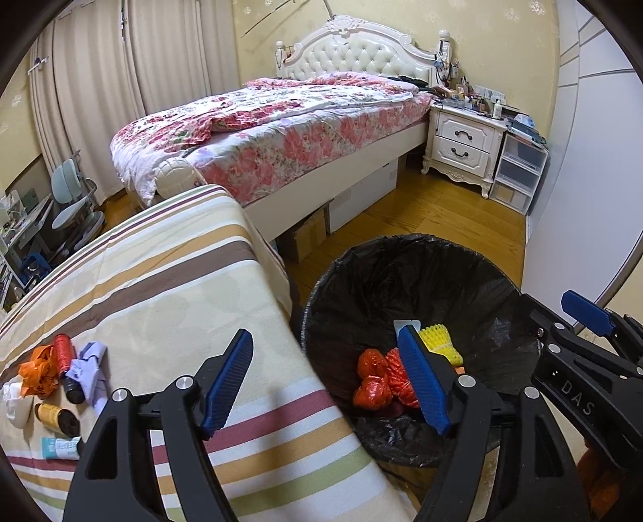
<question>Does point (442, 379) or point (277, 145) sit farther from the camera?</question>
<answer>Point (277, 145) lies farther out.</answer>
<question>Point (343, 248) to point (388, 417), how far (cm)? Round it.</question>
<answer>roughly 93 cm</answer>
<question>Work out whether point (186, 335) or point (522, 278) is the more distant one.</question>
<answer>That's point (522, 278).</answer>
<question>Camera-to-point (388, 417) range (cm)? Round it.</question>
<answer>That's 24 cm.</answer>
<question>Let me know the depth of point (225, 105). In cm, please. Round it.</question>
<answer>Somewhere near 99 cm.</answer>
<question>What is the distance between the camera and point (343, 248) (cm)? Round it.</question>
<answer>Point (343, 248) sits about 114 cm away.</answer>
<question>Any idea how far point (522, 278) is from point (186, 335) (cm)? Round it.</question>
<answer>~132 cm</answer>
